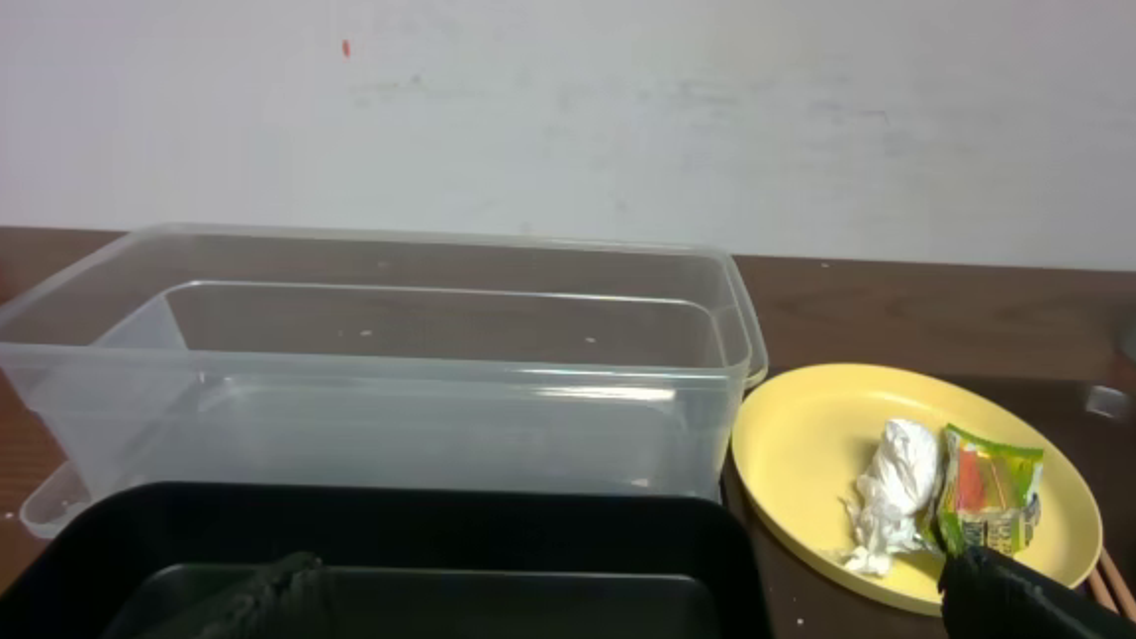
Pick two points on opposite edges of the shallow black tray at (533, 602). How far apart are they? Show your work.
Physical span ≈ 27.2 cm
Edge pixels: (11, 589), (762, 609)
Span in the image = √((762 − 11)² + (609 − 589)²) = 751 px
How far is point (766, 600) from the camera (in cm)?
23.9
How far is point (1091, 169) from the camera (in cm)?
58.9
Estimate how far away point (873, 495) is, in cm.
31.8
